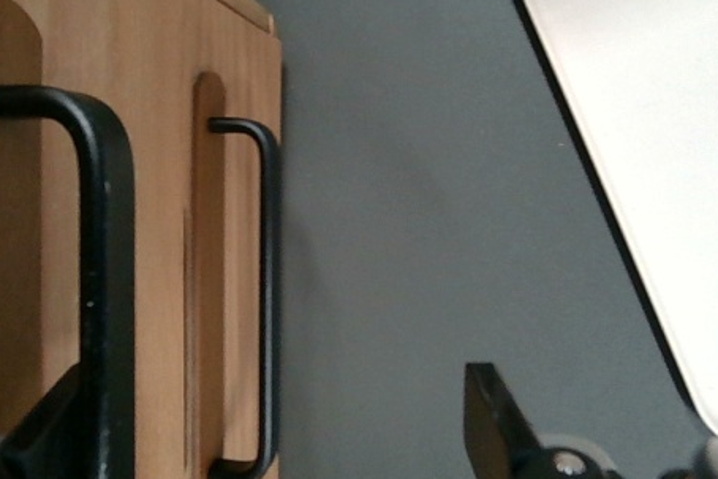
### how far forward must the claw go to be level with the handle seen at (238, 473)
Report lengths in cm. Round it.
Roughly 11 centimeters.

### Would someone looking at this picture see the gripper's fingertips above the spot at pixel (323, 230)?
No.

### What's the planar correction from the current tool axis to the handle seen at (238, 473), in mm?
The sideways and vertical offset from the gripper's axis to the handle seen at (238, 473) is 27 millimeters left and 102 millimeters down.

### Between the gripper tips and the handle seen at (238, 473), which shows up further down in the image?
The handle seen at (238, 473) is further down in the image.

